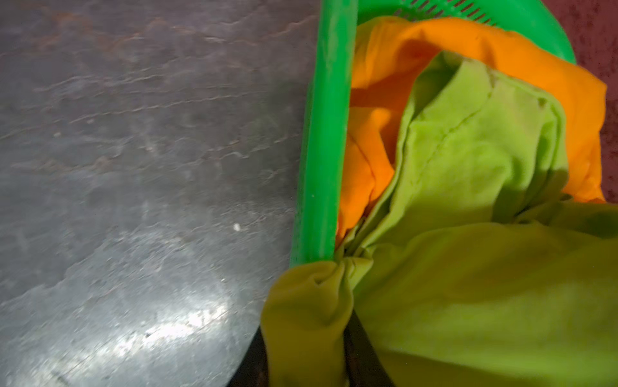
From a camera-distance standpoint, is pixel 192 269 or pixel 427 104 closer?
pixel 427 104

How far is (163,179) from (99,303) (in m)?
0.086

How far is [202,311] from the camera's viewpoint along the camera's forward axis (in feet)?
0.551

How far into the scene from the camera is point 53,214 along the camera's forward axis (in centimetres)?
13.4

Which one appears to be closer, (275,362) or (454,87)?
(275,362)

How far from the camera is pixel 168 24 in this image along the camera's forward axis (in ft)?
0.505

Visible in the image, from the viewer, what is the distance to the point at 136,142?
149mm

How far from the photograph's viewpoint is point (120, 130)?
0.145m

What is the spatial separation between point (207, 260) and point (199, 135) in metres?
0.090

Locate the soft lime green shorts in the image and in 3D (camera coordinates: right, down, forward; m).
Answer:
(468, 151), at (0.074, -0.016, 0.098)

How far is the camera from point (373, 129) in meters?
0.096

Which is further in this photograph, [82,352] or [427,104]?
[82,352]

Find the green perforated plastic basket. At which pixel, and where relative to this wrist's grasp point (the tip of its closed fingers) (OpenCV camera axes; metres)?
(324,134), offset (0.008, -0.069, -0.013)

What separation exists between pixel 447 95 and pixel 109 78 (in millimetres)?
197

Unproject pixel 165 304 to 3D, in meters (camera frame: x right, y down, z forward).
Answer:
(-0.102, 0.079, 0.159)

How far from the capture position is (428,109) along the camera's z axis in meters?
0.089

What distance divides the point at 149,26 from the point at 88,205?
12.0 centimetres

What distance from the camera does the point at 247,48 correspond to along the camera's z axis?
0.573 ft

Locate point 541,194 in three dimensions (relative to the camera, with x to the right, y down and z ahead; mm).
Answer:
(122, 3, 112)
